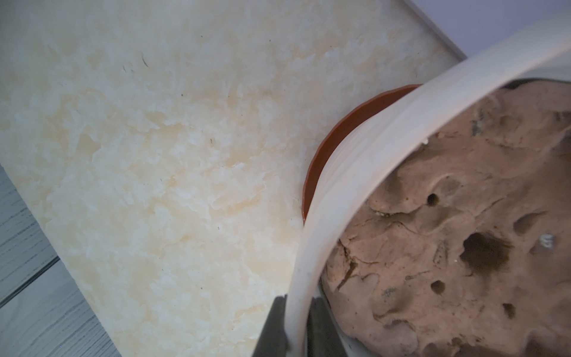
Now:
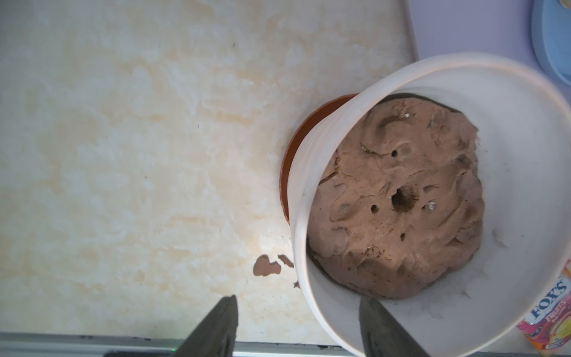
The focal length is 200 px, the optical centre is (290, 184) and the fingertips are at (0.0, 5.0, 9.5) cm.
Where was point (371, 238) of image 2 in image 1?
[453, 327]
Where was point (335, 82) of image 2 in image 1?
[324, 108]
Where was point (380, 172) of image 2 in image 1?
[420, 238]
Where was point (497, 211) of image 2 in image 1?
out of view
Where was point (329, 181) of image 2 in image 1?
[349, 279]
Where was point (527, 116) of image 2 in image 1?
out of view
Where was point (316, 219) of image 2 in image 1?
[357, 327]
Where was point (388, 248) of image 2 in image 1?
[490, 334]
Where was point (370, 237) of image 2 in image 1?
[450, 326]
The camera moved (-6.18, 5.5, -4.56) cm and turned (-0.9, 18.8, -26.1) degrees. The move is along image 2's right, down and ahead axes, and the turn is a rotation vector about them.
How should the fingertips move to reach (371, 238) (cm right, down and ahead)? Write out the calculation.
In image 1: (453, 327)
Lens distortion: small
With the camera's turn undone = (453, 327) rotated by (0.9, -18.8, 26.1) degrees = (302, 340)
Disparity in y = 340 - 238 = 102 px
Pixels from centre = 340 - 184 = 156 px
Depth = (focal length * move down - pixels from centre * move ahead) / disparity = (200 * 5.5 - 156 * (-4.56)) / 102 = (1100 - (-711.36)) / 102 = 1811.36 / 102 = 17.8 cm
Right of the camera ~ 7.2 cm
Down from the camera ~ 4.4 cm
From the fingertips = (right, down, depth) - fingertips = (7.2, 4.4, 17.8) - (0.0, 5.0, 9.5) = (7.2, -0.6, 8.3) cm
Between the fingers? no
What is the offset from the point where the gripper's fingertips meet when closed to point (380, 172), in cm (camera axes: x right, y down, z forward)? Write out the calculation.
In image 1: (420, 238)
Lens distortion: small
With the camera's turn undone = (420, 238) rotated by (0.9, -18.8, 26.1) degrees = (312, 260)
Disparity in y = 260 - 172 = 88 px
Pixels from centre = 260 - 184 = 76 px
Depth = (focal length * move down - pixels from centre * move ahead) / disparity = (200 * 5.5 - 76 * (-4.56)) / 88 = (1100 - (-346.56)) / 88 = 1446.56 / 88 = 16.4 cm
Right of the camera = (x - centre x) * depth / focal length = (380 - 290) * 16.4 / 200 = 7.4 cm
Down from the camera = (y - centre y) * depth / focal length = (172 - 184) * 16.4 / 200 = -1.0 cm
From the fingertips = (right, down, depth) - fingertips = (7.4, -1.0, 16.4) - (0.0, 5.0, 9.5) = (7.4, -6.0, 6.9) cm
Between the fingers? no
